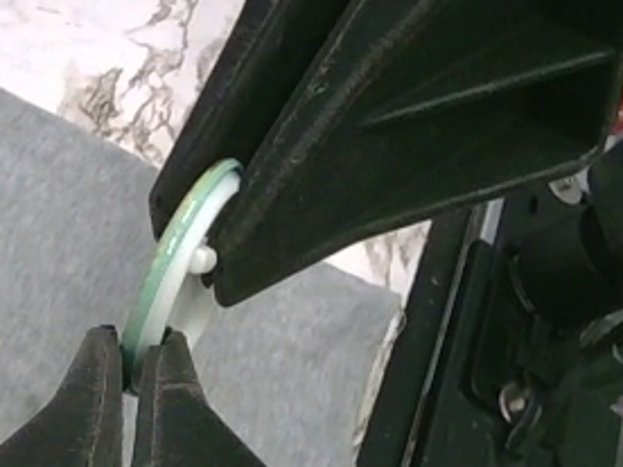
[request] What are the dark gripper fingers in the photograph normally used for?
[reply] They are normally used for grasping and holding objects.
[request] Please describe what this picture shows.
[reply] Two sets of dark gripper fingers hold a thin, curved white and green object above a grey cloth lying on a marble-patterned surface.
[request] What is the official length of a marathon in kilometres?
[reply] A marathon is officially 42.195 kilometres long.
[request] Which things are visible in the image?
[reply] Gripper fingers, curved white-green object, grey cloth, marbled surface, black machinery
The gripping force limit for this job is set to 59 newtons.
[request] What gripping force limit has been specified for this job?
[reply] The specified gripping force limit is 59 newtons.
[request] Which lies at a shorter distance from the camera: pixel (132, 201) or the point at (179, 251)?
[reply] point at (179, 251)
